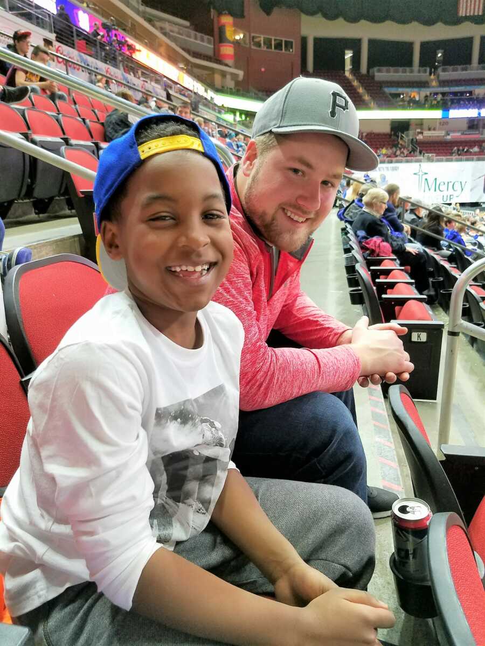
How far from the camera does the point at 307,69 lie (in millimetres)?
22766

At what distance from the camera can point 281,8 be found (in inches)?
834

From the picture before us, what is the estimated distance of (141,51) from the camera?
612 inches

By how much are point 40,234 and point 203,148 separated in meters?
2.09

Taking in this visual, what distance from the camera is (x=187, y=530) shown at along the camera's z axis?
70 cm

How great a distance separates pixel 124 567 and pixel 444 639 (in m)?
0.35

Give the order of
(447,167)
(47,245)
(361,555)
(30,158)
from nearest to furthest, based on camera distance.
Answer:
(361,555), (47,245), (30,158), (447,167)

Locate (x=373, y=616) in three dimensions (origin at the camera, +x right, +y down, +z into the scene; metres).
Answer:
(0.16, 0.35, 0.56)

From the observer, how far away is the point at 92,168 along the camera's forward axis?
268cm

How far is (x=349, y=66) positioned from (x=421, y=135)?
18.0 ft

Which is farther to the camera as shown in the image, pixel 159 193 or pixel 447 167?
pixel 447 167

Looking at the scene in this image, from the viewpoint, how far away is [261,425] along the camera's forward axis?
3.10 feet

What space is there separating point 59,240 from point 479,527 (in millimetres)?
2097

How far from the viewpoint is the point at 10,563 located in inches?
24.5

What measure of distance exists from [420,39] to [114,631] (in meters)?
27.8

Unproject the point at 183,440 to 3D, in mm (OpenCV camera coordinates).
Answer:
(-86, 171, 683)

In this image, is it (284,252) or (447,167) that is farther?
(447,167)

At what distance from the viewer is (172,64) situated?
18281 millimetres

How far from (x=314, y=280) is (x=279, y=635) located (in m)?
3.70

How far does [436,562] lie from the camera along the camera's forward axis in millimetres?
530

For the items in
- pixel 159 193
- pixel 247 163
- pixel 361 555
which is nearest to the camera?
pixel 159 193

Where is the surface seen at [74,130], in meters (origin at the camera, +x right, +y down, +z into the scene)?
(-1.42, -1.63, 3.95)

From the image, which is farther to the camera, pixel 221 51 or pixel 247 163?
pixel 221 51
